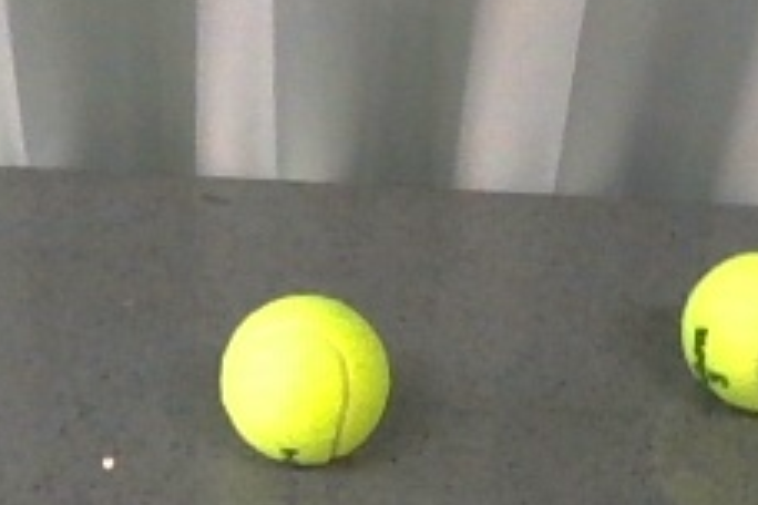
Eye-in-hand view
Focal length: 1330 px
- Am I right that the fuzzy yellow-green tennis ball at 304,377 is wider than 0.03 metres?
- yes
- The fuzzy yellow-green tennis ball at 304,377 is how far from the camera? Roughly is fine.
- 51 centimetres
